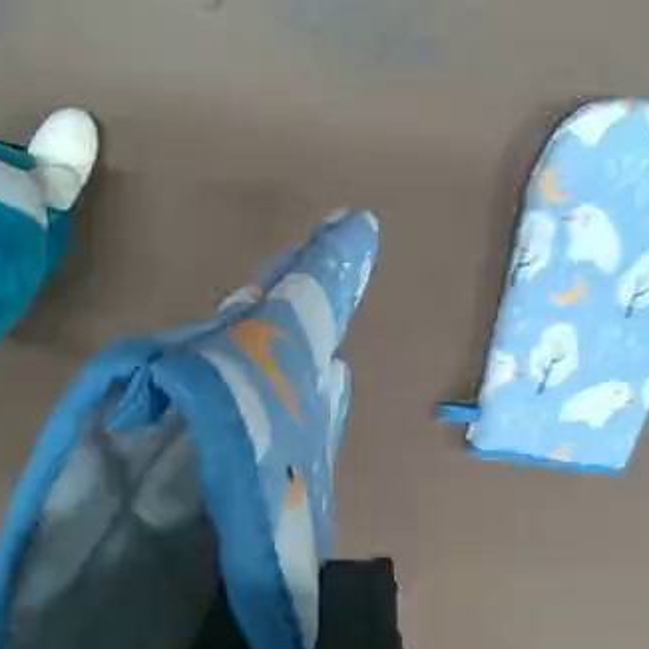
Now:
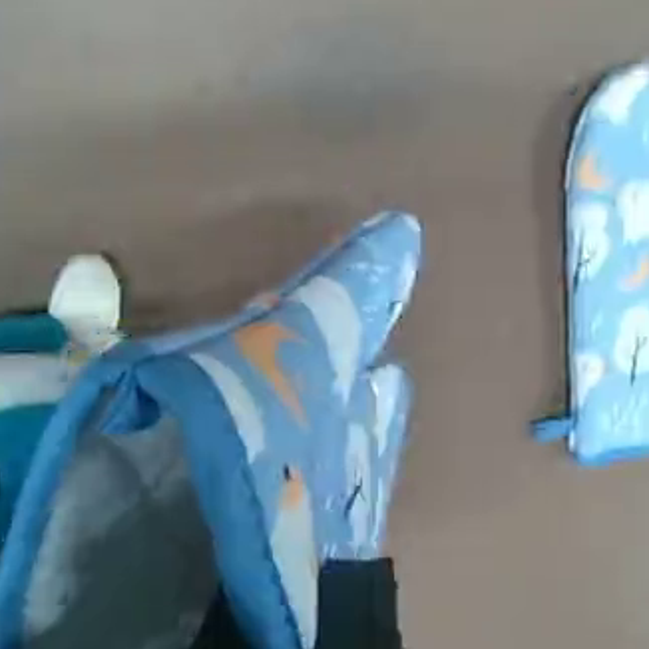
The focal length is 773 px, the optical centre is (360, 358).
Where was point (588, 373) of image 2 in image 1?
[501, 370]
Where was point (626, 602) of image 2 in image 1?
[482, 606]
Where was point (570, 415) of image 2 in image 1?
[475, 405]
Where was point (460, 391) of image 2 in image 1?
[381, 351]
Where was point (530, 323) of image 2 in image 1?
[462, 309]
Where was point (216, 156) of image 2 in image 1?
[219, 60]
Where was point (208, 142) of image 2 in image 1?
[215, 45]
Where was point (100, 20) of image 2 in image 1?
out of view
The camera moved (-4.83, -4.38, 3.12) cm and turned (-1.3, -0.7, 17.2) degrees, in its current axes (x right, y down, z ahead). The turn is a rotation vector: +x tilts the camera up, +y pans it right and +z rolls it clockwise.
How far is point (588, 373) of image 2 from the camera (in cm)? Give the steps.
In image 1: (501, 370)
Lens distortion: small
With the camera's turn undone = (501, 370) rotated by (1.3, 0.7, -17.2) degrees = (505, 309)
Disparity in x = 505 - 588 = -83 px
Pixels from centre = 505 - 360 = 145 px
Depth = (focal length * move right - pixels from centre * move ahead) / disparity = (773 * (-4.83) - 145 * 3.12) / (-83) = (-3733.59 - 452.4) / (-83) = -4185.99 / (-83) = 50.4 cm
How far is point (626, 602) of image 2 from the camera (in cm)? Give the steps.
In image 1: (482, 606)
Lens distortion: small
With the camera's turn undone = (482, 606) rotated by (1.3, 0.7, -17.2) degrees = (556, 539)
Disparity in x = 556 - 626 = -70 px
Pixels from centre = 556 - 360 = 196 px
Depth = (focal length * move right - pixels from centre * move ahead) / disparity = (773 * (-4.83) - 196 * 3.12) / (-70) = (-3733.59 - 611.52) / (-70) = -4345.11 / (-70) = 62.1 cm
